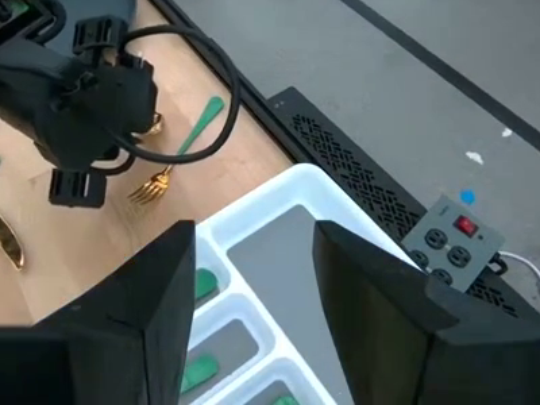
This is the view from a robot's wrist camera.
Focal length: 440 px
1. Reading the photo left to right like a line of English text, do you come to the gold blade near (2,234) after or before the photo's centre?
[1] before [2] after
[1] before
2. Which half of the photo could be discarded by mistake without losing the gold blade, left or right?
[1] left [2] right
[2] right
